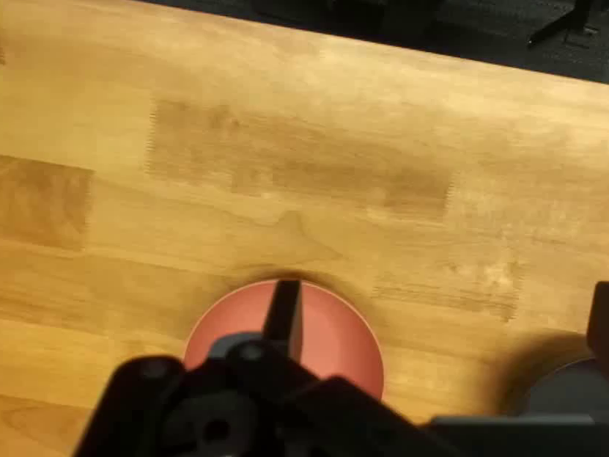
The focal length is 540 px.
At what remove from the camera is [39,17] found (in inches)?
19.12

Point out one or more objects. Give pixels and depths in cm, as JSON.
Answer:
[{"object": "black bowl", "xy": [577, 394], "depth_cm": 49.0}, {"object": "pink bowl", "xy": [339, 343], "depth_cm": 50.2}]

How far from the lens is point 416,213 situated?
481mm

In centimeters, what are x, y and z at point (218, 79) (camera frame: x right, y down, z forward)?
(-7.4, -13.0, 47.9)

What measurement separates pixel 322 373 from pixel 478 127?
0.878ft

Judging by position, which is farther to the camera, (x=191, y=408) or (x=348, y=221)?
(x=348, y=221)

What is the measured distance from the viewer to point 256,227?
49.6 cm

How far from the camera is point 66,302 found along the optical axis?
0.523 metres

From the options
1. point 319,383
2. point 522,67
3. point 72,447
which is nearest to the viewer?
point 319,383

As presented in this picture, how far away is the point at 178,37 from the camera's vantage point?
1.566 feet

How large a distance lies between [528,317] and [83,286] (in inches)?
16.40

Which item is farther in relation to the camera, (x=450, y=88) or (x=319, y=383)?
(x=450, y=88)

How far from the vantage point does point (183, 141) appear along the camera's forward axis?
0.490 metres

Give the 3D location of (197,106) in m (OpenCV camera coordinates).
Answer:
(-0.093, -0.107, 0.485)

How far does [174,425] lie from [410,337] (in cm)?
42.0

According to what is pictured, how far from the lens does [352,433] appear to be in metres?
0.083

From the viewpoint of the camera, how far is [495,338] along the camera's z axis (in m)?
0.492

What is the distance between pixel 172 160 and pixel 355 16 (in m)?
0.877
